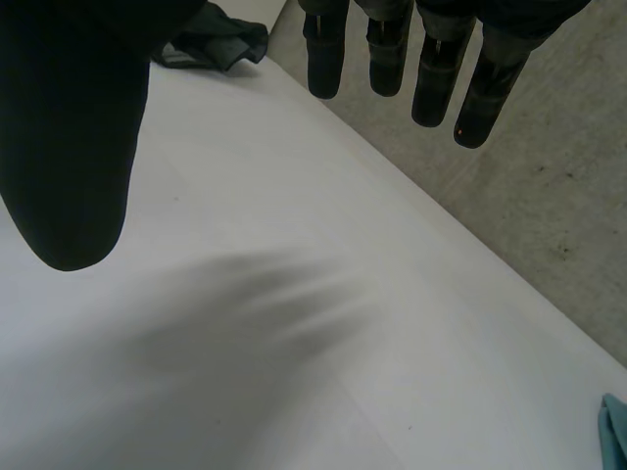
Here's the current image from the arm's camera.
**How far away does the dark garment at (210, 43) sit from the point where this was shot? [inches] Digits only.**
20.6

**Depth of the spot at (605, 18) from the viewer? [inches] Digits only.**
22.1

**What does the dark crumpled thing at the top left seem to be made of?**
It seems to be made of soft fabric.

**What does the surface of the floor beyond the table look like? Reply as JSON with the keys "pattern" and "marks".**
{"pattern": "mottled", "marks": "small dark specks and blotches"}

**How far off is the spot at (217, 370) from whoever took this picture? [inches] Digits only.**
7.2

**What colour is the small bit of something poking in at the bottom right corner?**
Teal, a bluish green

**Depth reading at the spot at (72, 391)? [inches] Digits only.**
5.6

